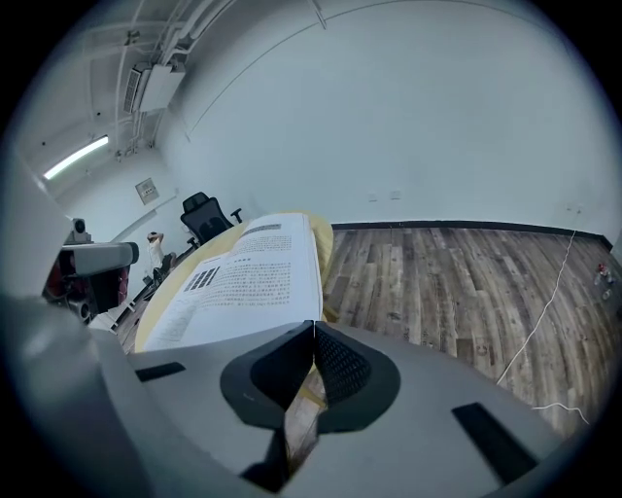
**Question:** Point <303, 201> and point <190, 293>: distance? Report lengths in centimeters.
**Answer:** 164.0

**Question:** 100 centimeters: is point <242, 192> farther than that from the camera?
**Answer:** yes

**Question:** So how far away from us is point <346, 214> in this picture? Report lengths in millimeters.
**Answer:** 1603

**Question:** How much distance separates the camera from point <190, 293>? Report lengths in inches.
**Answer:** 9.4

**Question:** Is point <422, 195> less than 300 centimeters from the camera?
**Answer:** yes

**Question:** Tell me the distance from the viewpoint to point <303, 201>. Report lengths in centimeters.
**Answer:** 172.6

